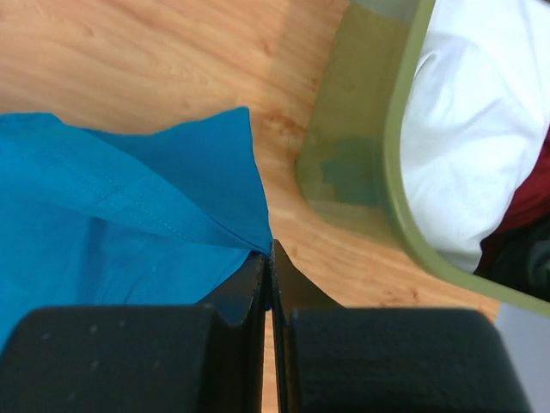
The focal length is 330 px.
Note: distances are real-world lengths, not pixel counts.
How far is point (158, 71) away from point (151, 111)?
34mm

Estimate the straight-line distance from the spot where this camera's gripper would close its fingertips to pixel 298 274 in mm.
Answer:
46

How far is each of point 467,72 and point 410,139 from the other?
0.056 meters

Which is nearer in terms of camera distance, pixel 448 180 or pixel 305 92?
pixel 448 180

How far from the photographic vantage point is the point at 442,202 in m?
0.256

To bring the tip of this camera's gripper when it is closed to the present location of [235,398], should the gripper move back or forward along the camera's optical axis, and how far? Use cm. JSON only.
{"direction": "back", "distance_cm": 9.0}

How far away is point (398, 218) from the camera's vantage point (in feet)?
0.532

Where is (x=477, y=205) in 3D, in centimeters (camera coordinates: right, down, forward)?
(16.3, 0.0, 26.0)

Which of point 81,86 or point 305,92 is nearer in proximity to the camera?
point 81,86

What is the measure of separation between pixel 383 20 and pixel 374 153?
102 millimetres

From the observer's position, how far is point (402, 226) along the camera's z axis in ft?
0.534

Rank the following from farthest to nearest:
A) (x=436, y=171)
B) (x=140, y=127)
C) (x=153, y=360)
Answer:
(x=140, y=127) → (x=436, y=171) → (x=153, y=360)

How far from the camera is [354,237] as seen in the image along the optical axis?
0.348 metres

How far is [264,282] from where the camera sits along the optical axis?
11.3 centimetres

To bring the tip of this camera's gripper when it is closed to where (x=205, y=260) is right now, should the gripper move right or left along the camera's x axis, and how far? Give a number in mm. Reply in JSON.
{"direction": "left", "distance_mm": 54}

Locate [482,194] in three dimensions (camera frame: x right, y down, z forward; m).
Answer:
(0.166, -0.008, 0.259)

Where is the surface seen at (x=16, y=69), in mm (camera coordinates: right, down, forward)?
(-190, -101, 245)

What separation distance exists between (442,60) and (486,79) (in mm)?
42

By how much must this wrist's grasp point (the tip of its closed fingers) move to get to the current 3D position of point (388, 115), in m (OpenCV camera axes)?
(0.057, -0.063, 0.010)

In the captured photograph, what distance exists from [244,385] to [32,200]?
0.243 metres

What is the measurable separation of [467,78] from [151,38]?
242mm

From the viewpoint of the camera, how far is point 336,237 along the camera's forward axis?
1.118 ft

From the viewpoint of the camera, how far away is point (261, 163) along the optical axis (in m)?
0.312

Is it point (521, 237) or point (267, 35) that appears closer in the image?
point (267, 35)

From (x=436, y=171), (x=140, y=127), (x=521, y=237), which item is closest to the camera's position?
(x=436, y=171)

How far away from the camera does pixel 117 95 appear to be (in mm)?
269

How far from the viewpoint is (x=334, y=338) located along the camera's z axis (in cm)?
3.2
